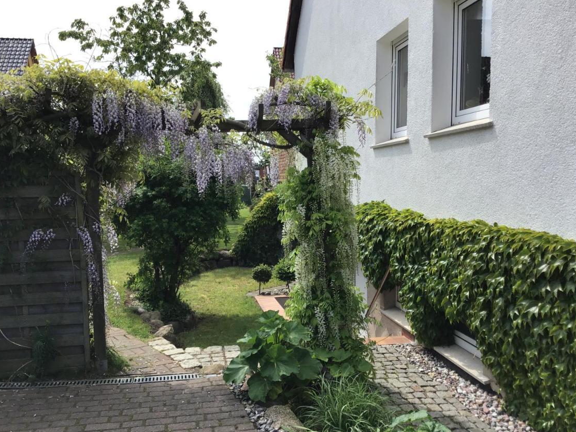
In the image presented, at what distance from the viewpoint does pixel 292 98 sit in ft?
14.7

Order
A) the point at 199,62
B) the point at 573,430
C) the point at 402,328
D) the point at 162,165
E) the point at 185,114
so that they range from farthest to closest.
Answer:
the point at 199,62 > the point at 162,165 > the point at 402,328 > the point at 185,114 > the point at 573,430

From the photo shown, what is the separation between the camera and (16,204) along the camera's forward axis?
4684mm

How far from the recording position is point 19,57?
2179 centimetres

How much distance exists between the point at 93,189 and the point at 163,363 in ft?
6.91

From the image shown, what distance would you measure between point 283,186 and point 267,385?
188cm

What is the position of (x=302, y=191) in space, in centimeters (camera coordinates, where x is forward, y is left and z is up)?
(458, -14, 24)

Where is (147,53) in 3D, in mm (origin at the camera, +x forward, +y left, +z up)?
(21907, 6552, 7589)

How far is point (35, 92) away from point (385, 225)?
4147 millimetres

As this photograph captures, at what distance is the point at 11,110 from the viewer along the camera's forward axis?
14.1 ft

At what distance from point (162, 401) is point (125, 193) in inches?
94.2

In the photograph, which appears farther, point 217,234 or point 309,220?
point 217,234

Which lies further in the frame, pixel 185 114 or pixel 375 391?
pixel 185 114

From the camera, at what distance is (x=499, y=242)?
3896 mm

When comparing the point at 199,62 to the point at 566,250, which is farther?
the point at 199,62

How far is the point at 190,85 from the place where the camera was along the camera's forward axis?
900 inches

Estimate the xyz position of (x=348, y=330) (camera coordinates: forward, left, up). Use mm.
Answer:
(4571, -592, -1125)

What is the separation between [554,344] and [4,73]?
17.1ft

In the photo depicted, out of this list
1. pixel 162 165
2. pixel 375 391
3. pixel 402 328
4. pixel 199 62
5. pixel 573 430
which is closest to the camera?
pixel 573 430

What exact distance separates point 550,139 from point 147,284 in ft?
24.7

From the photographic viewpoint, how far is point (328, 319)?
4.49m

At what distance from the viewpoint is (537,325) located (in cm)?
345

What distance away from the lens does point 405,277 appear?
18.1 ft
